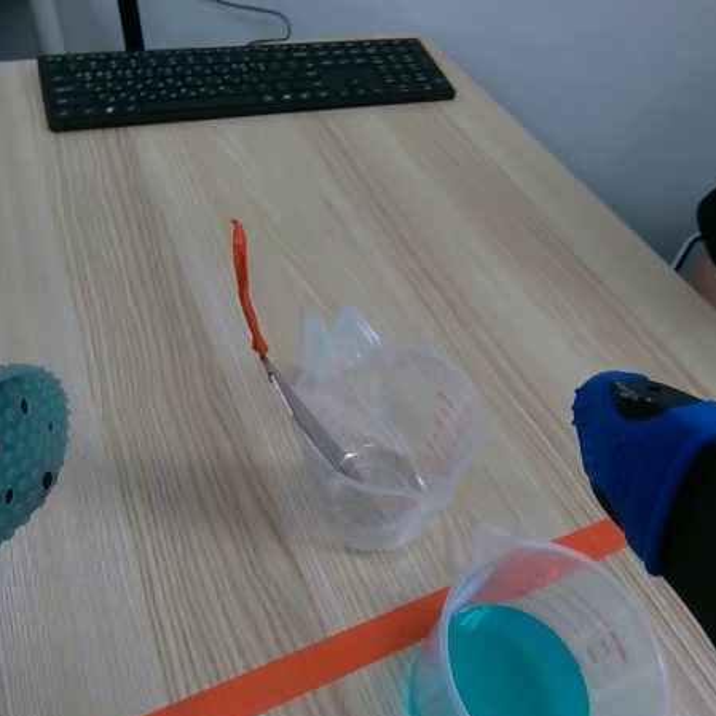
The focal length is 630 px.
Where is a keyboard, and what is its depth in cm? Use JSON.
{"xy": [120, 88], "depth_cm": 60.4}
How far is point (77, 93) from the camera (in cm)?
58.9
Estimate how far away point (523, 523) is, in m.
0.378
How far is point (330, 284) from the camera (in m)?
0.491
